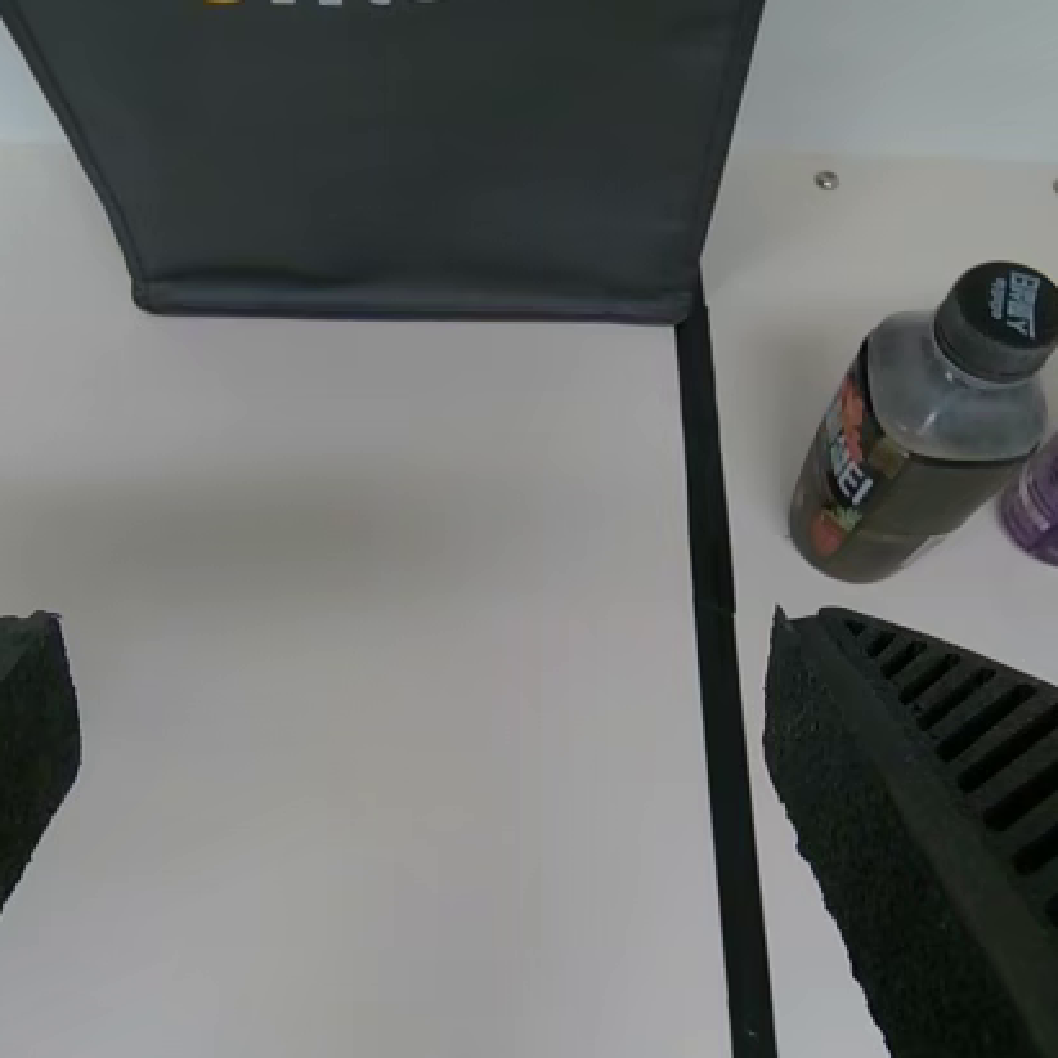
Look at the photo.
Suppose you stand behind the camera facing the same way. Which shoulder, right or left, is the bottle at (x=935, y=420) farther from?
left

Which way does the bottle at (x=935, y=420) travel if it's shoved outward, away from the photo's middle, right or left?
right

